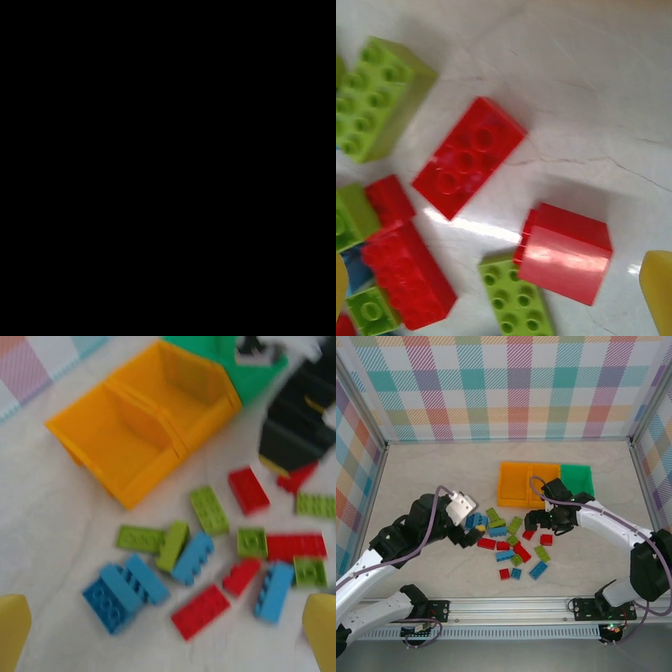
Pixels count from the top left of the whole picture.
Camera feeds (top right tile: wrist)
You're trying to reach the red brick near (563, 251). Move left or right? Compared with the jaws, the red brick near (563, 251) is off to the right.
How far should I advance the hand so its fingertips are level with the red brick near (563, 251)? Moving straight along its axis, the tool tip reaches the level of the red brick near (563, 251) after 0.038 m.
